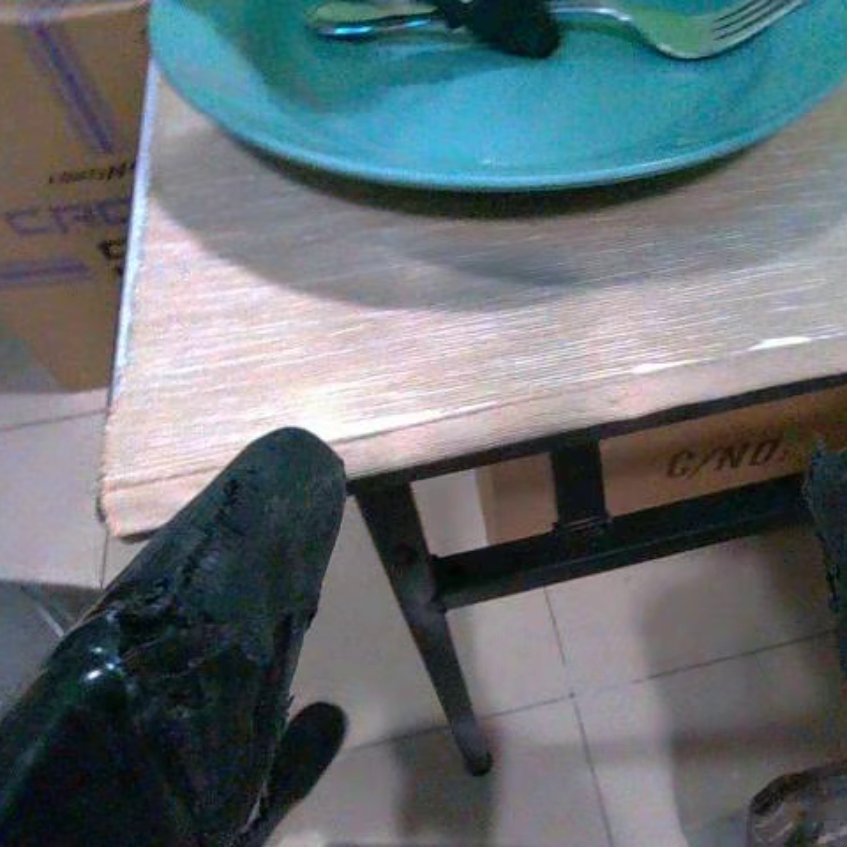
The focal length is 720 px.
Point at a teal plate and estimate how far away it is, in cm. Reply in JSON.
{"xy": [426, 110], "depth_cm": 23.6}
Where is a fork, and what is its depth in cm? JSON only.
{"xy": [683, 36], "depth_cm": 24.6}
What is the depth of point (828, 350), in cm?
18.0
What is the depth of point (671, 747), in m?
0.75
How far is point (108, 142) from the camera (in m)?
0.71
